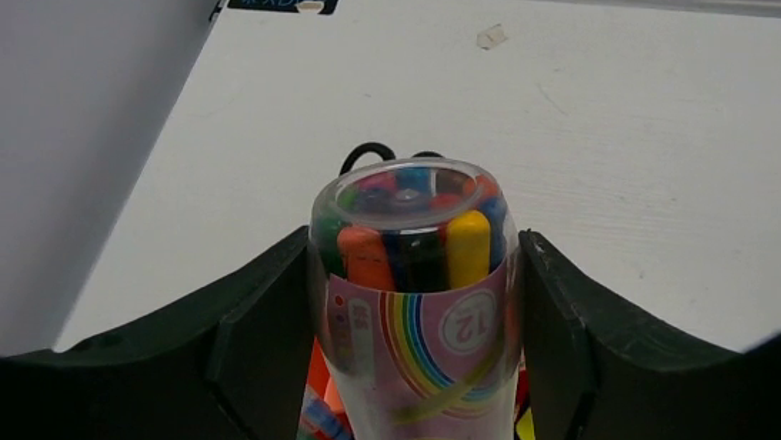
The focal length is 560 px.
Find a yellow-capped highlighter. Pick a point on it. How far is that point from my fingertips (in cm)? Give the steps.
Where the fingertips would meet: at (420, 241), depth: about 14.9 cm
Yellow-capped highlighter: at (469, 230), depth: about 11.3 cm
Forward = object depth - fingertip depth = 11.3 - 14.9 = -3.6 cm
Right of the fingertips: about 1.1 cm
Down from the fingertips: about -0.6 cm
Total distance = sqrt(forward^2 + right^2 + down^2) = sqrt((-3.6)^2 + 1.1^2 + (-0.6)^2) = 3.8 cm
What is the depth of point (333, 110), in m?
0.477
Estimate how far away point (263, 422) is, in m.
0.100
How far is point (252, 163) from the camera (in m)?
0.456
